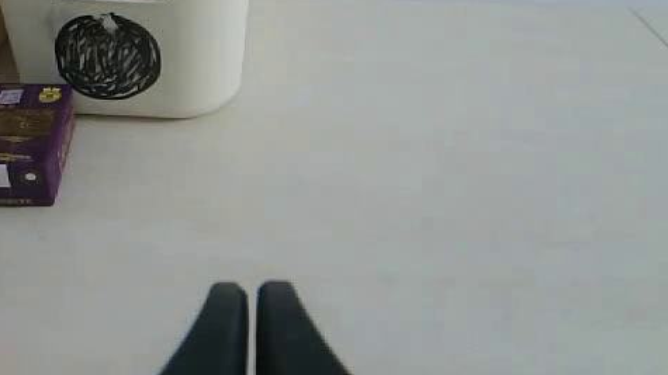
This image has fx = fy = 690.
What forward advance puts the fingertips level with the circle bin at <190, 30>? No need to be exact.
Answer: 33 cm
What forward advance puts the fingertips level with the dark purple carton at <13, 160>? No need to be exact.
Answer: 26 cm
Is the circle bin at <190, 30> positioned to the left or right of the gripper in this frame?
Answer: Left
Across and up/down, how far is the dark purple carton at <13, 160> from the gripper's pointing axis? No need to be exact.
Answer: Left 13 cm; down 7 cm
